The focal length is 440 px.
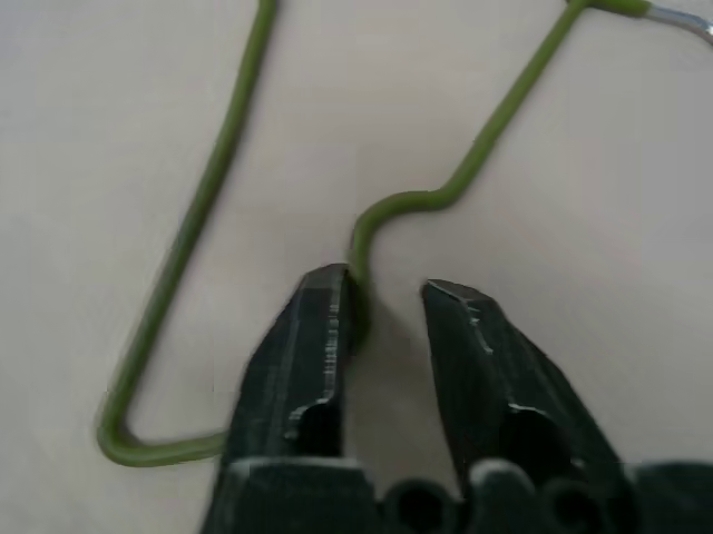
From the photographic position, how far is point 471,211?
128mm

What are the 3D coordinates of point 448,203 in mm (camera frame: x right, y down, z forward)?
(28, -18, 127)

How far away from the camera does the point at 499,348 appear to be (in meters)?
0.068

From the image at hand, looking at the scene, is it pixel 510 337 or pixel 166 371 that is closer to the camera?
pixel 510 337

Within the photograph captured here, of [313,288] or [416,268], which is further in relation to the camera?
[416,268]

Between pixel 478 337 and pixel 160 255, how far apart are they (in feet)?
0.289

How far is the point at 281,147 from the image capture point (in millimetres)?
129

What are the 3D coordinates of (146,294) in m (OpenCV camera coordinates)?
(-0.054, 0.007, 0.116)

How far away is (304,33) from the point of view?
14.0cm

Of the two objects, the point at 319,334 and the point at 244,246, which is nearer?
the point at 319,334

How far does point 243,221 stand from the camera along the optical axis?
123 millimetres

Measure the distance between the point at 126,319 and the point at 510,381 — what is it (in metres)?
0.096

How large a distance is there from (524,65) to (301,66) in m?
0.073

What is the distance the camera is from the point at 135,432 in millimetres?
108

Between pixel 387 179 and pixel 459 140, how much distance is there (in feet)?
0.089

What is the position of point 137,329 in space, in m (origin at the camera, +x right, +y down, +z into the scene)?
(-0.055, 0.017, 0.114)

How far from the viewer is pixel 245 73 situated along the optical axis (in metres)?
0.133

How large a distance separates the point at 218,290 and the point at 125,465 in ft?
0.158

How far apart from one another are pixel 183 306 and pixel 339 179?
5.5cm

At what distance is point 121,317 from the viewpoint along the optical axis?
0.114 meters

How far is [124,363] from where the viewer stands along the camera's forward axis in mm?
112
